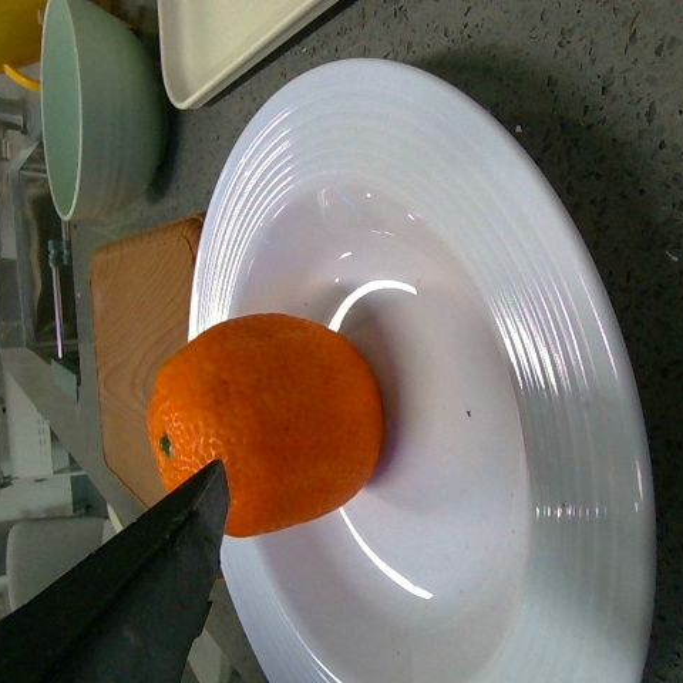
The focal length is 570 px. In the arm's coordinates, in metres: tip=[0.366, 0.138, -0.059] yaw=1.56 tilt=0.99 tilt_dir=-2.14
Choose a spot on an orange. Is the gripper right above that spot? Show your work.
Orange: at (268, 429)
Spot straight below the gripper: (532, 456)
Error right in the picture ≈ -0.073 m
Error up in the picture ≈ -0.004 m
Picture right, in the arm's axes = (cos(yaw), sin(yaw)) = (cos(1.56), sin(1.56)) = (0.011, 1.000)
Picture up, in the arm's axes = (-sin(yaw), cos(yaw)) = (-1.000, 0.011)
Move = error right × picture right + error up × picture up = -0.073 × (0.011, 1.000) + (-0.004) × (-1.000, 0.011) = (0.003, -0.073) m
Target = tip + move = (0.366, 0.138) + (0.003, -0.073) = (0.369, 0.065) m
Distance to move = √(0.003² + (-0.073)²) = 0.073 m
Lined up (within 0.02 m)? 0.073 ≥ 0.02, so no
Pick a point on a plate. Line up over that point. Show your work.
Plate: at (517, 327)
Spot straight below the gripper: (532, 456)
Error right in the picture ≈ -0.003 m
Error up in the picture ≈ 0.026 m
Picture right, in the arm's axes = (cos(yaw), sin(yaw)) = (cos(1.56), sin(1.56)) = (0.011, 1.000)
Picture up, in the arm's axes = (-sin(yaw), cos(yaw)) = (-1.000, 0.011)
Move = error right × picture right + error up × picture up = -0.003 × (0.011, 1.000) + 0.026 × (-1.000, 0.011) = (-0.026, -0.003) m
Target = tip + move = (0.366, 0.138) + (-0.026, -0.003) = (0.340, 0.135) m
Distance to move = √((-0.026)² + (-0.003)²) = 0.026 m
Lined up before the move (within 0.02 m)? 0.026 ≥ 0.02, so no
